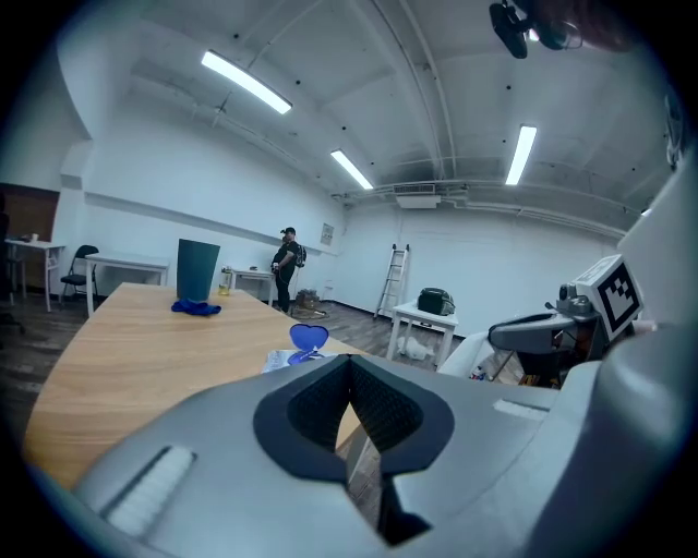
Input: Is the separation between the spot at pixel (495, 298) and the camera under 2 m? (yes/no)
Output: No.
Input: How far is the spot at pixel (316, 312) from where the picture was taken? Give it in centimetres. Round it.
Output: ~358 cm.
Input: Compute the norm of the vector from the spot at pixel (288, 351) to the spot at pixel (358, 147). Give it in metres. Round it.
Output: ~3.57 m.
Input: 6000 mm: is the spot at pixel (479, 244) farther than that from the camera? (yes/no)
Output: No.
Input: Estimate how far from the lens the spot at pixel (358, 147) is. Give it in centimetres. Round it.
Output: ~274 cm.
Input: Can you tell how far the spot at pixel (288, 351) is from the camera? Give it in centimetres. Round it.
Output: ~39 cm.
